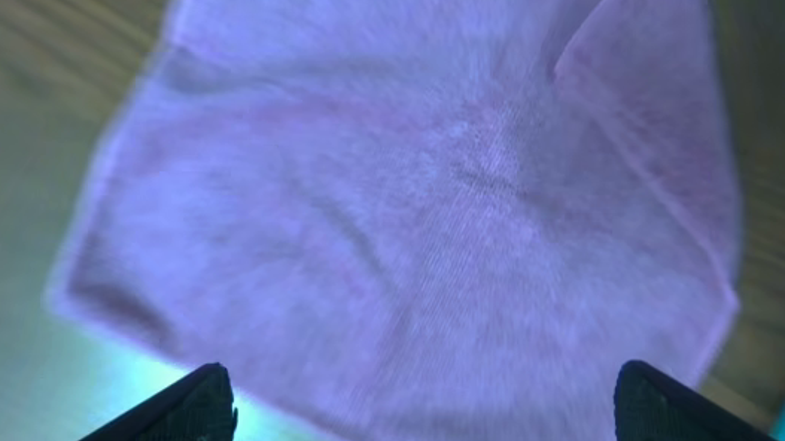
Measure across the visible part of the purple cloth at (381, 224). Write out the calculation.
Actual span ~ 32.6 cm
Edge pixels: (75, 224), (738, 224)
Span in the image = 738 - 75 = 663 px
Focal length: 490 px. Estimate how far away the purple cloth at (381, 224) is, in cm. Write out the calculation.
Depth = focal length * actual span / span in the image = 490 * 32.6 / 663 = 24.1 cm
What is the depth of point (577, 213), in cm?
23.2
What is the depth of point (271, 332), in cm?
24.1
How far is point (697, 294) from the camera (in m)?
0.233
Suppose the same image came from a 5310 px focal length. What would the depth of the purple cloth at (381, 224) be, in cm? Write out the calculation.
Depth = focal length * actual span / span in the image = 5310 * 32.6 / 663 = 261.1 cm
